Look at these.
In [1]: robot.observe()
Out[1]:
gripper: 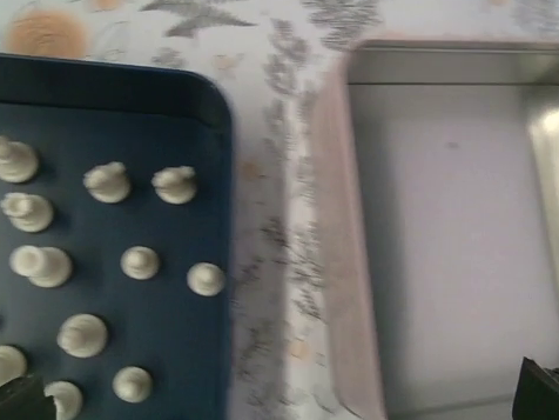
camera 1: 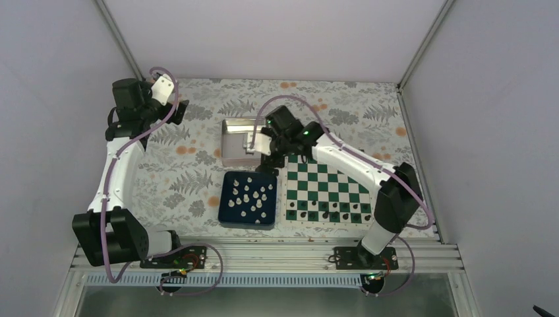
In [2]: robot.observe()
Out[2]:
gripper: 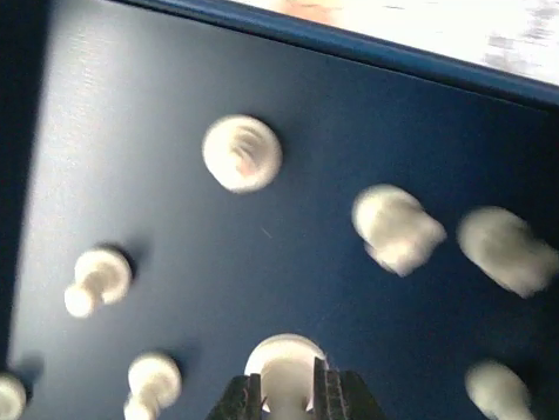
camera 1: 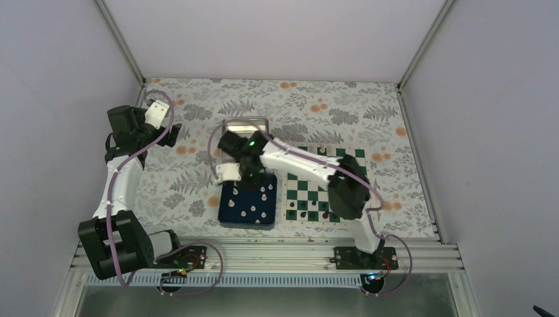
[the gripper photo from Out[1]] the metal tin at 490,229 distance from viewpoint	29.2 cm.
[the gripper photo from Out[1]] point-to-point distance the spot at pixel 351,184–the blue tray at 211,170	8.0 cm.
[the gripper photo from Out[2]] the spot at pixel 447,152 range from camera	14.2 cm.
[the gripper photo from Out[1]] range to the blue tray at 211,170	26.4 cm.
